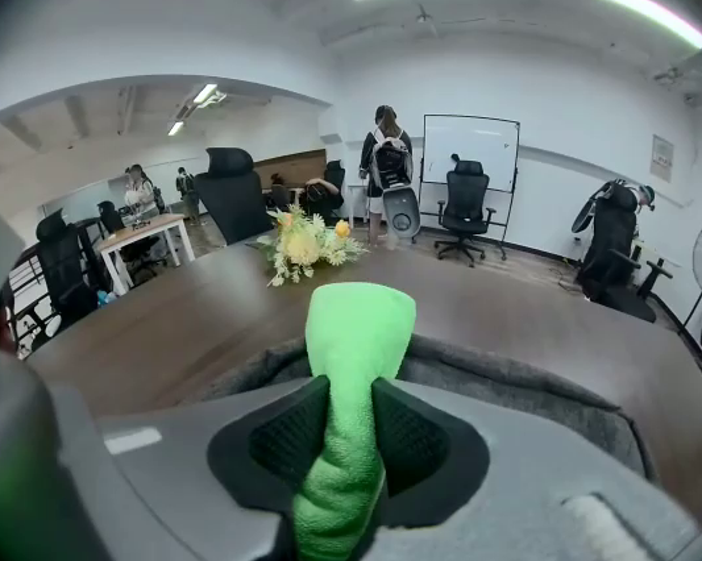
[request] how far is the surface at (451, 212) from the tabletop at (173, 327) in real life
Give it in inches. Tell me briefly.
[reply] Around 102.6in, point to point.
[request] In three-dimensional space, how far apart are the surface at (372, 306) and the surface at (200, 131)? Give it in inches. Tell me briefly.
[reply] My estimate is 302.3in.
[request] Is the tabletop at (173, 327) more in the foreground than the surface at (372, 306)? Return a boolean.
[reply] false
[request] Would you say the surface at (282, 304) lies more than 5in from where the camera is? Return a boolean.
[reply] true
